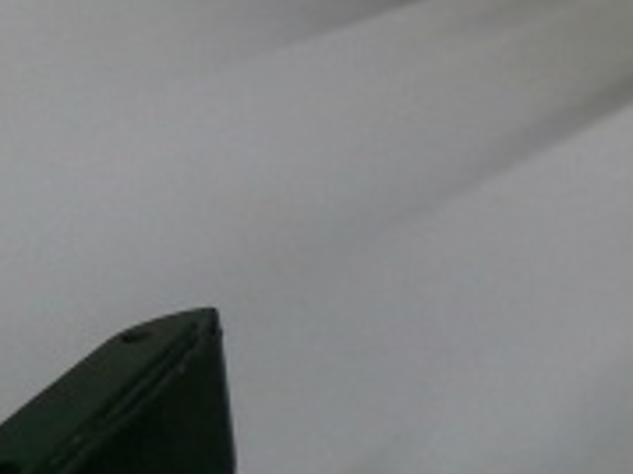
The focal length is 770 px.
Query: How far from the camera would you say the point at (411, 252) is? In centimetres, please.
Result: Around 16.2 cm.
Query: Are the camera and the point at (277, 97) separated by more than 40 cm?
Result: nope
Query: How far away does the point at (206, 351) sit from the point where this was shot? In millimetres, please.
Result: The camera is 83 mm from the point at (206, 351).
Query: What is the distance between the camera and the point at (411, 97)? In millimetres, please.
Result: 199 mm, roughly.
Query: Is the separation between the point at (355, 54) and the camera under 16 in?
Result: yep
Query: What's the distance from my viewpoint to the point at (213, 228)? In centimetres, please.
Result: Roughly 16.9 cm from the viewpoint.
